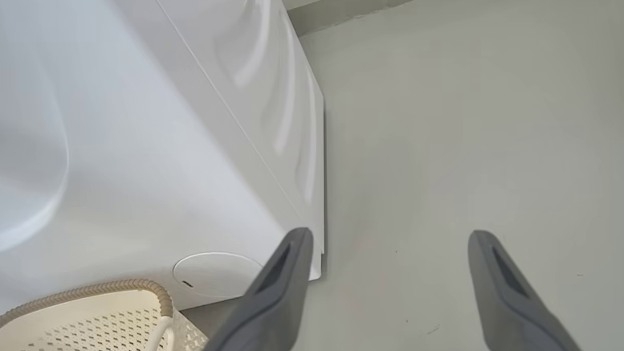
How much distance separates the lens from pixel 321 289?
0.51m

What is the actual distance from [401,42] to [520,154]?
422 millimetres

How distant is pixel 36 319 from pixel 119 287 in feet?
0.43

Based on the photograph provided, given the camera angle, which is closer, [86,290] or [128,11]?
[128,11]

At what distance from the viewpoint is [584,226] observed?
408 millimetres

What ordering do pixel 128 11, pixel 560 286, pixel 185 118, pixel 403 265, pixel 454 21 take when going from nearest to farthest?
pixel 128 11 → pixel 185 118 → pixel 560 286 → pixel 403 265 → pixel 454 21

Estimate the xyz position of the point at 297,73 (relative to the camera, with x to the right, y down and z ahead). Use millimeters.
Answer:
(-21, -159, 621)

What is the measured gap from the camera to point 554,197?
44.7cm

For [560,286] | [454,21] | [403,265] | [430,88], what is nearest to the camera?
[560,286]

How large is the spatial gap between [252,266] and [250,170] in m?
0.14

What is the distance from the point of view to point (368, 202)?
57.1 centimetres

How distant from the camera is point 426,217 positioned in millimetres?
510

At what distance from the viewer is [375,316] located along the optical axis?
1.477 ft

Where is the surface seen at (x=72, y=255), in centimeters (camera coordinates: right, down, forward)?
(-25.2, 8.6, 45.7)

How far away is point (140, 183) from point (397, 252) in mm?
300

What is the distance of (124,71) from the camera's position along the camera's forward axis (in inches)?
11.63

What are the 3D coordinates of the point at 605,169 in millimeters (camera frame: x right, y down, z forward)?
(371, -7, 441)

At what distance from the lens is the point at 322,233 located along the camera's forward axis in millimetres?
535

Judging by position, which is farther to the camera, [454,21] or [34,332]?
[454,21]

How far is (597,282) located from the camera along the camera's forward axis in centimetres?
36.5

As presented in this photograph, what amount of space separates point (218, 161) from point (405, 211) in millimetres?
280

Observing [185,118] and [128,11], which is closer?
[128,11]

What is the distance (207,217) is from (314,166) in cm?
21.7
